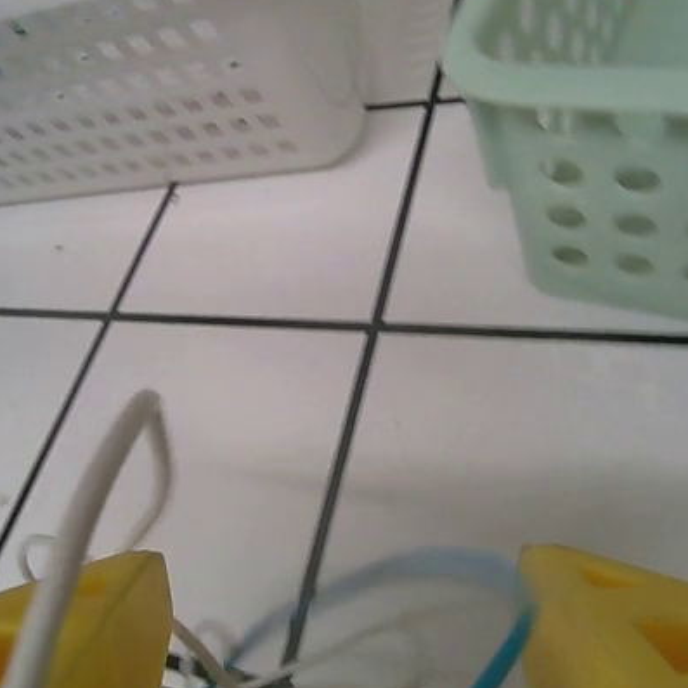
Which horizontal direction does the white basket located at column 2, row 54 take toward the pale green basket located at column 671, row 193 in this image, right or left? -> right
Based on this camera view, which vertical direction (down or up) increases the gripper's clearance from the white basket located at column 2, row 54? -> down
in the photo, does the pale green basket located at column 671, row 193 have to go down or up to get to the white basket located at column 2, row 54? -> up
